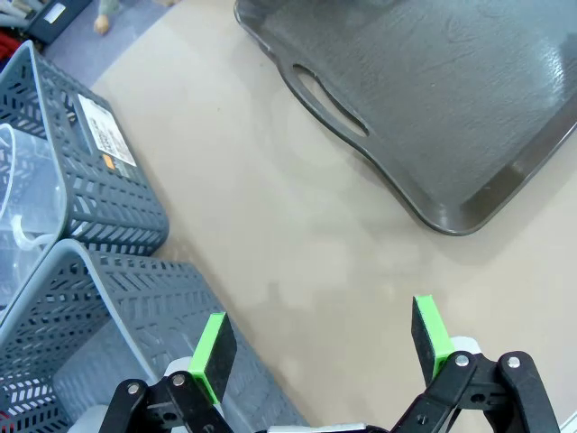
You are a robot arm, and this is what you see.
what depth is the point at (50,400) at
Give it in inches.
Estimated at 11.1 inches.
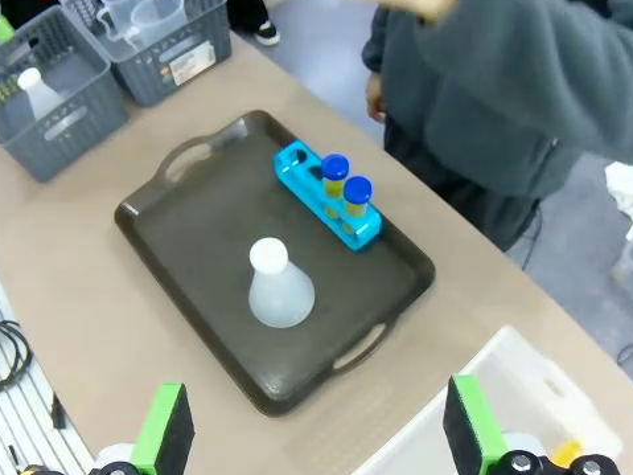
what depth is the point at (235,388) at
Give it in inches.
Estimated at 22.5 inches.
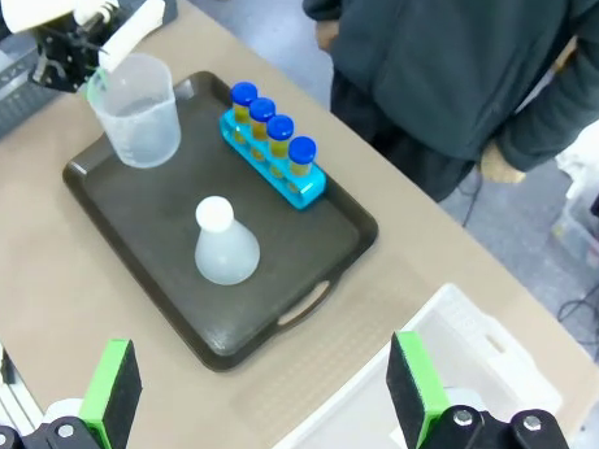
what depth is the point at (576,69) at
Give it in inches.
Estimated at 19.4 inches.
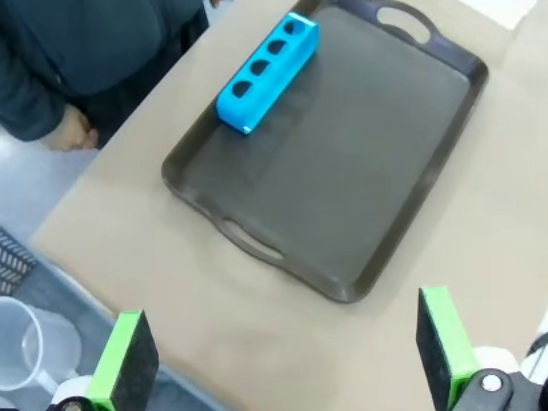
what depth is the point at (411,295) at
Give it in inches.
Estimated at 21.6 inches.
